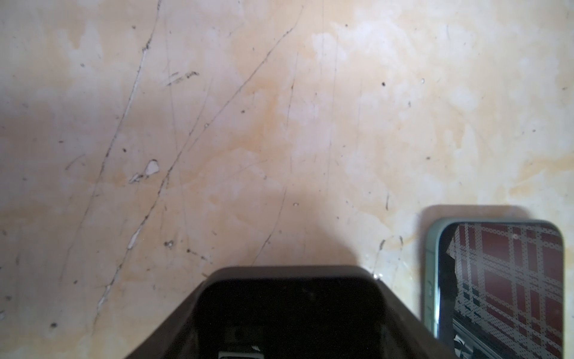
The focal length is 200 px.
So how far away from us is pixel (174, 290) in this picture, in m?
0.098 m.
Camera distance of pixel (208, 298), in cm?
9.0 cm.
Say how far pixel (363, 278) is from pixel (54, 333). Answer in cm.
14.3 cm.
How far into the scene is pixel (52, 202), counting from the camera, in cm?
9.4 cm.
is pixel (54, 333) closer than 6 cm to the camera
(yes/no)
No.
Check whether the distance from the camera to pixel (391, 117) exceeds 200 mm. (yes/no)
No.
